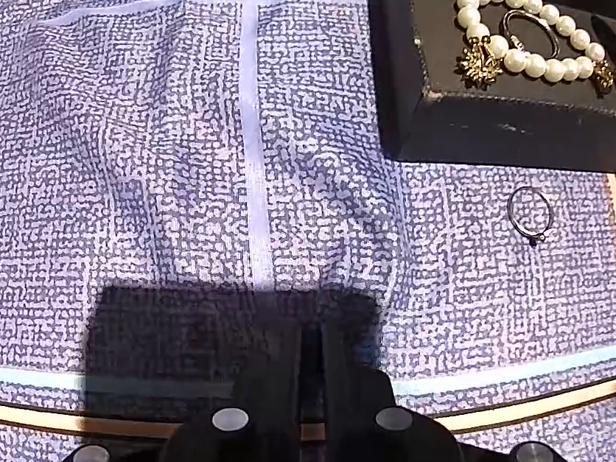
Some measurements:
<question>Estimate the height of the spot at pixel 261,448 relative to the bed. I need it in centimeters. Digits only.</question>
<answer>5.2</answer>
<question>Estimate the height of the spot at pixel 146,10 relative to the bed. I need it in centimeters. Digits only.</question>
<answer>0.0</answer>
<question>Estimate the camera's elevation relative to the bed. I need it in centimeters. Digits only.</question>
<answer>13.7</answer>
